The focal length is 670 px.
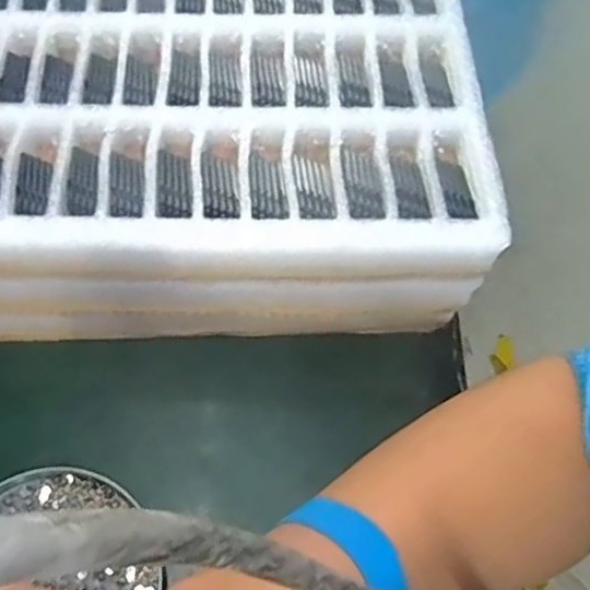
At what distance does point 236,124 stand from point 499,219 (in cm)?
15.1

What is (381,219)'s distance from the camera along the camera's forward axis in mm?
350

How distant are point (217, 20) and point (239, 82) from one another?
0.054 meters

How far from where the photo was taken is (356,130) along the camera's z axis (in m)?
0.381

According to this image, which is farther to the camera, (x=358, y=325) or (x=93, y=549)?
(x=358, y=325)

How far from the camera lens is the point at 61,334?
0.398 meters

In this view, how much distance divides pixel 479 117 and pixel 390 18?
0.093 m

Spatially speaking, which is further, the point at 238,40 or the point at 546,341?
the point at 546,341

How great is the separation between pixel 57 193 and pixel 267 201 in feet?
0.363

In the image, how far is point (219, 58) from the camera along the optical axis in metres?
0.403

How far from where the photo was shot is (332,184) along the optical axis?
356mm

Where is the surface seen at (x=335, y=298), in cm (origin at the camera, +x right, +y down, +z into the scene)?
(2.2, 0.2, 37.8)

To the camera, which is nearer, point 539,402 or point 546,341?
point 539,402

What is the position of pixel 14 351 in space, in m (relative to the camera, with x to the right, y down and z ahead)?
(-0.174, 0.035, 0.402)

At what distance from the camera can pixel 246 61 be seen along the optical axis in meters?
0.402

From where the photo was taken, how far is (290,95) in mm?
389

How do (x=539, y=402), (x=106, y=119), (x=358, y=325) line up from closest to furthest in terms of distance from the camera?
(x=539, y=402)
(x=106, y=119)
(x=358, y=325)

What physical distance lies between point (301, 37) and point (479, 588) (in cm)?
31.9

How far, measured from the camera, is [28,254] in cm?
33.3

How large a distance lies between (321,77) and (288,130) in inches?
1.74

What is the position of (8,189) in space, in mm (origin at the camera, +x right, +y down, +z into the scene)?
(-151, -56, 342)

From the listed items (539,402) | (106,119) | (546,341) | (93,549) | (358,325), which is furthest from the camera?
(546,341)

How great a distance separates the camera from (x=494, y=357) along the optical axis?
1194 mm
